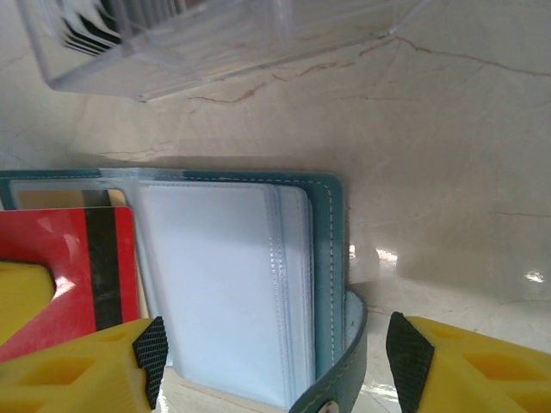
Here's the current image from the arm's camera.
how far ahead along the gripper direction is the red credit card at pixel (84, 244)
Round it. Say it as you would aloud.
Two inches.
Which way is the red credit card at pixel (84, 244), left or right of the gripper jaws?
Left.
